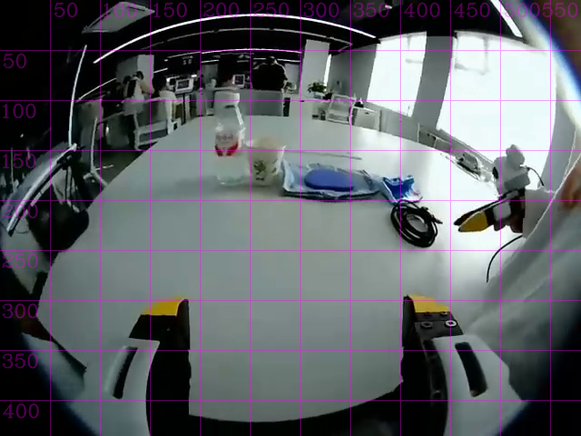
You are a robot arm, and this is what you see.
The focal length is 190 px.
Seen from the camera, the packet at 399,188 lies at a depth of 41.0cm.
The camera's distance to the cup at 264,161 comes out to 33.6cm.
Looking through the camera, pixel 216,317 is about 16.7cm away.
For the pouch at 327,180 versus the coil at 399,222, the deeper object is the pouch.
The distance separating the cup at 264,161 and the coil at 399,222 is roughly 27.2cm.
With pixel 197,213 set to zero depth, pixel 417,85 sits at 192.3cm.
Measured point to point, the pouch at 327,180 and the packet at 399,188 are 18.4cm apart.
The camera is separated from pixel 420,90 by 211.7cm.
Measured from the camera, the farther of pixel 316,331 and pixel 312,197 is pixel 312,197.
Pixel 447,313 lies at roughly 6.9cm from the camera.
